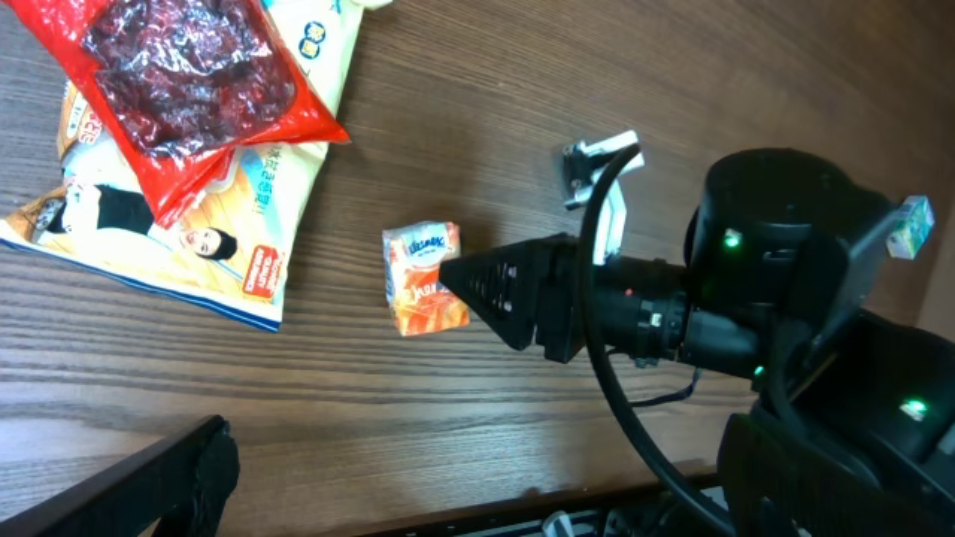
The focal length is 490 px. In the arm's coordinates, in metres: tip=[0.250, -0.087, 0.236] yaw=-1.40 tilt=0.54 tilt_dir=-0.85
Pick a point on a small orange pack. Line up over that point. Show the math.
Small orange pack: pixel (429, 311)
Spot straight below the gripper: (299, 257)
Gap right in the image ≈ 0.080 m
Gap up in the image ≈ -0.039 m
Image right, in the arm's axes = (cos(yaw), sin(yaw)) = (cos(-1.40), sin(-1.40)) = (0.170, -0.985)
Image up, in the arm's axes = (-sin(yaw), cos(yaw)) = (0.985, 0.170)
Move = gap right * image right + gap up * image up = 0.080 * (0.170, -0.985) + (-0.039) * (0.985, 0.170) = (-0.025, -0.085) m
Target = tip + move = (0.250, -0.087) + (-0.025, -0.085) = (0.225, -0.172) m
Distance to move = sqrt((-0.025)^2 + (-0.085)^2) = 0.089 m
Lined up before the move (within 0.02 m)? 0.089 >= 0.02, so no
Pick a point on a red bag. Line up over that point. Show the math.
Red bag: pixel (181, 67)
Spot straight below the gripper: (299, 257)
Gap right in the image ≈ -0.054 m
Gap up in the image ≈ 0.101 m
Image right, in the arm's axes = (cos(yaw), sin(yaw)) = (cos(-1.40), sin(-1.40)) = (0.170, -0.985)
Image up, in the arm's axes = (-sin(yaw), cos(yaw)) = (0.985, 0.170)
Move = gap right * image right + gap up * image up = -0.054 * (0.170, -0.985) + 0.101 * (0.985, 0.170) = (0.090, 0.070) m
Target = tip + move = (0.250, -0.087) + (0.090, 0.070) = (0.340, -0.017) m
Distance to move = sqrt(0.090^2 + 0.070^2) = 0.114 m
Lined up before the move (within 0.02 m)? 0.114 >= 0.02, so no
